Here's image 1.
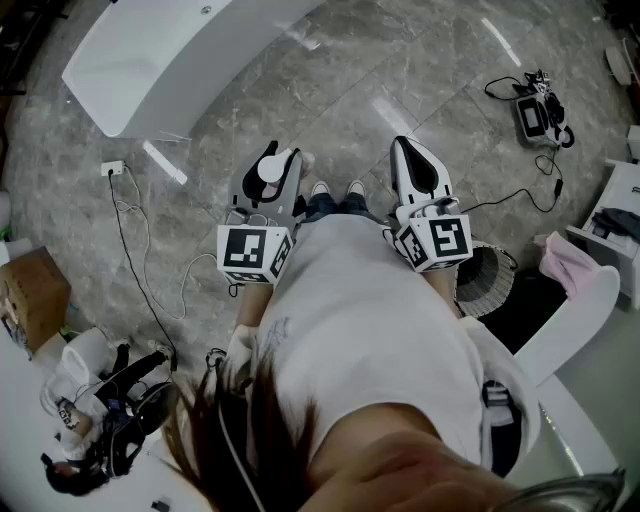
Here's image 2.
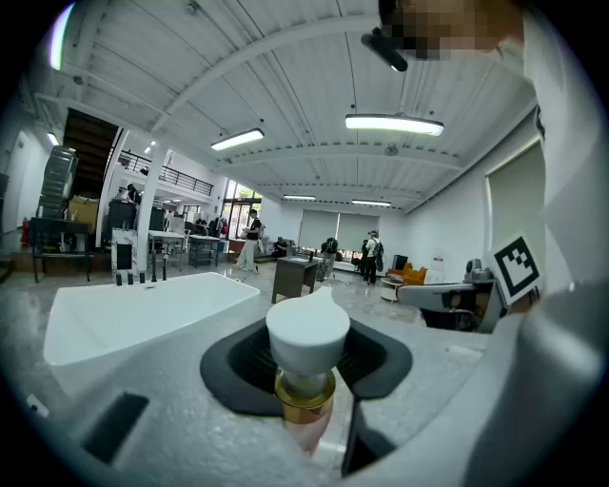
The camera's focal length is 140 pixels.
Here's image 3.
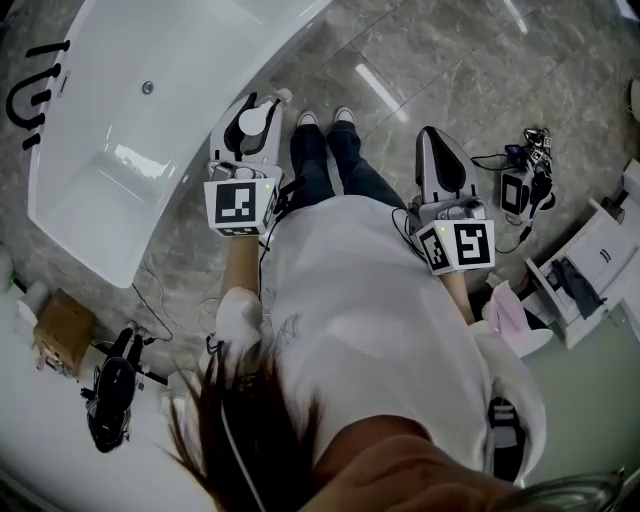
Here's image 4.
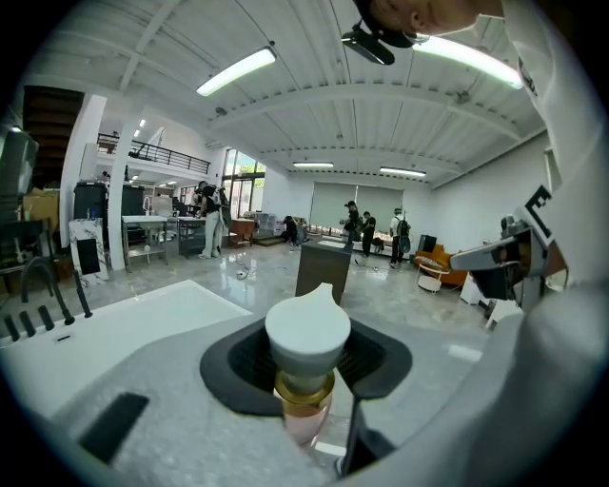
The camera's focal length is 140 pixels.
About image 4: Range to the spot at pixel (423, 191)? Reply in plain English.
Somewhere near 12.9 feet.
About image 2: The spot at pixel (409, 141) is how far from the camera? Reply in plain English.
Roughly 5.6 feet from the viewpoint.
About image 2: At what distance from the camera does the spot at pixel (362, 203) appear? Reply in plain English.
I'd estimate 13.9 feet.
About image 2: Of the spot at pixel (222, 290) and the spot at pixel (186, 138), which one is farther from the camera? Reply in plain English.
The spot at pixel (186, 138).
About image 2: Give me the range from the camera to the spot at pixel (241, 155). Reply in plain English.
9.9 feet or so.
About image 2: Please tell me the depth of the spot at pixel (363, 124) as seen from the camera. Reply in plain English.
4.5 feet.
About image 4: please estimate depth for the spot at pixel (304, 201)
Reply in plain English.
Maybe 16.5 feet.
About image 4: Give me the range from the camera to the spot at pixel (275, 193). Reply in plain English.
Maybe 17.1 feet.
